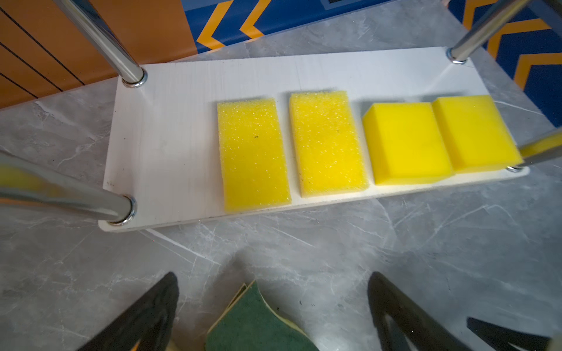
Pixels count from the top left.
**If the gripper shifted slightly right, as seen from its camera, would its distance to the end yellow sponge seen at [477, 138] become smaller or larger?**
Smaller

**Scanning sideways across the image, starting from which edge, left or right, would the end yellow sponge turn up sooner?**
Right

